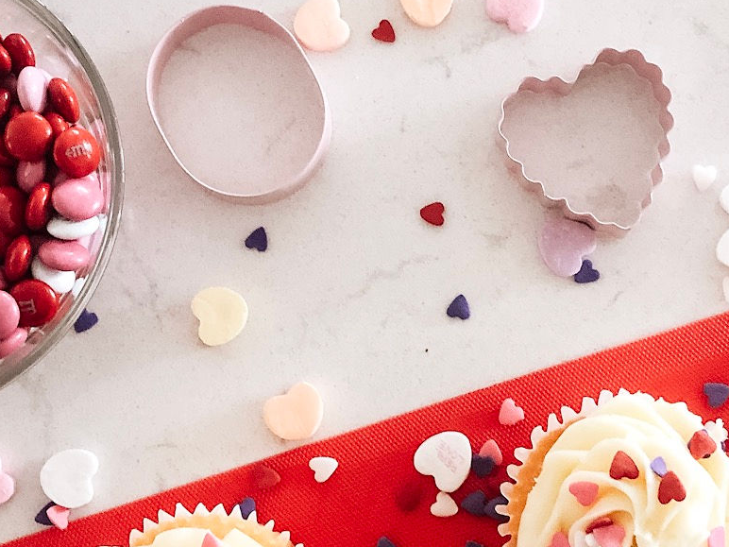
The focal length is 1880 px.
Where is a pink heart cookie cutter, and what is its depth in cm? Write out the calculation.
Pixel: (591, 138)
Endpoints: (539, 196), (657, 68)
Apparent span = √((657 − 539)² + (196 − 68)²) = 174 px
Physical span ≈ 4.7 cm
Depth = focal length × physical span ÷ apparent span = 1880 × 4.7 ÷ 174 = 50.8 cm
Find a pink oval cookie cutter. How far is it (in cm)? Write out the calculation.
Pixel: (237, 103)
Endpoints: (187, 16), (290, 192)
Apparent span = √((290 − 187)² + (192 − 16)²) = 204 px
Physical span ≈ 5.6 cm
Depth = focal length × physical span ÷ apparent span = 1880 × 5.6 ÷ 204 = 51.6 cm
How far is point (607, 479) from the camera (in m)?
0.453
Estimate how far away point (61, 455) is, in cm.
50.1
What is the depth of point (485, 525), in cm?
49.9
